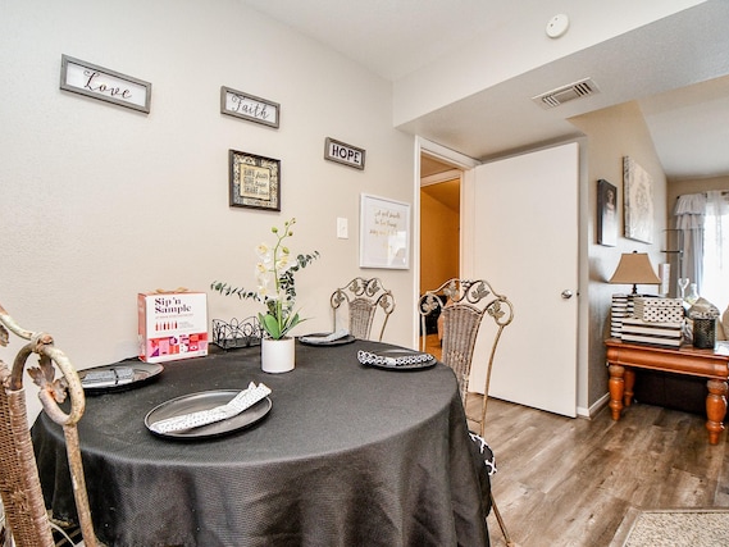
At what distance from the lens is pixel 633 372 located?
10.3ft

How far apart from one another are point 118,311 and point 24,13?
1.12 m

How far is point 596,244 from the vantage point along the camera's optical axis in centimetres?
292

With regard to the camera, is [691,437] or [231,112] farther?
[691,437]

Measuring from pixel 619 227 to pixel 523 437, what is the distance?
2.29 meters

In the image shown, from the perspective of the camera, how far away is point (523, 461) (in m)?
2.11

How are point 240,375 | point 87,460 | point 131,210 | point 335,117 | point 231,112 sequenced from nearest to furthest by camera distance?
point 87,460, point 240,375, point 131,210, point 231,112, point 335,117

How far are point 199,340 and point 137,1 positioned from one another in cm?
146

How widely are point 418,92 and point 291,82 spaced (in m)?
0.92

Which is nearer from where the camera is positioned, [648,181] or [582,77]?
[582,77]

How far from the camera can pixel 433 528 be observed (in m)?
0.74

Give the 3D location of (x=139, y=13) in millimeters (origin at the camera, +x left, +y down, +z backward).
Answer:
(966, -1109, -1401)

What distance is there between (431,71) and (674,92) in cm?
259

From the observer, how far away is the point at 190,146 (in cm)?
154

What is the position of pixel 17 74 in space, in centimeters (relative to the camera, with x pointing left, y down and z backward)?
(123, -70, -113)

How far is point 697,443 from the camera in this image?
7.84ft

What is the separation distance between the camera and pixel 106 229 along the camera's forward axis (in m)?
1.32

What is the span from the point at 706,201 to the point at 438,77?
5723 mm

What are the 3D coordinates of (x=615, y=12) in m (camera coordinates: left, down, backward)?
(-1.11, -1.17, -1.57)

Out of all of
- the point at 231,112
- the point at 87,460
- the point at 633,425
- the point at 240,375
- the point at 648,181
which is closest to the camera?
the point at 87,460

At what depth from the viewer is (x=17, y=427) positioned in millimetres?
458

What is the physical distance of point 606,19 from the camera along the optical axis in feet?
5.24
